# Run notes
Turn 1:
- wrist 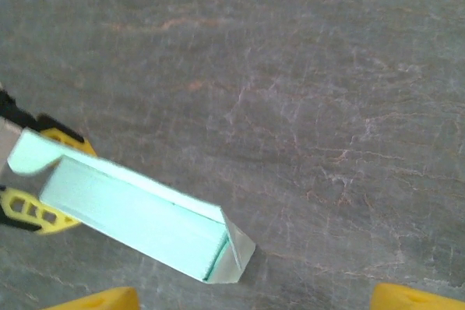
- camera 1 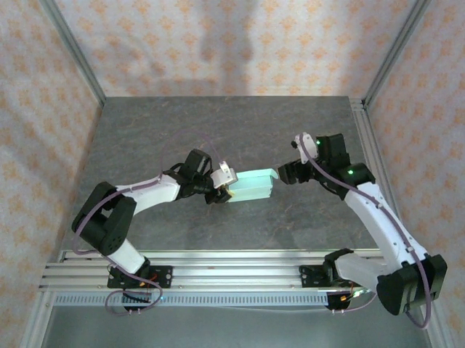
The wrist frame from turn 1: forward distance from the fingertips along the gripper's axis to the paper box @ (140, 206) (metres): 0.118
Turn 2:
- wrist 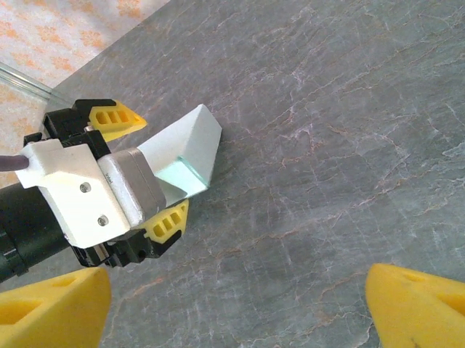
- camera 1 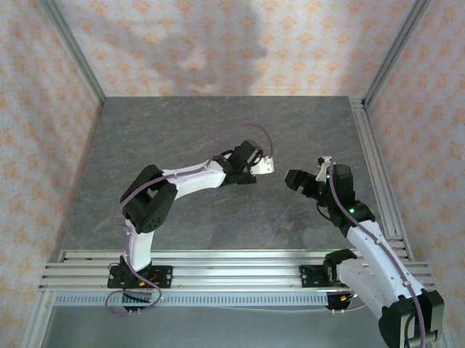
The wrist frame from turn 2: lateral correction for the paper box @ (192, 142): left
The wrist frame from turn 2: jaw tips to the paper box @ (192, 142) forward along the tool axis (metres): 0.192
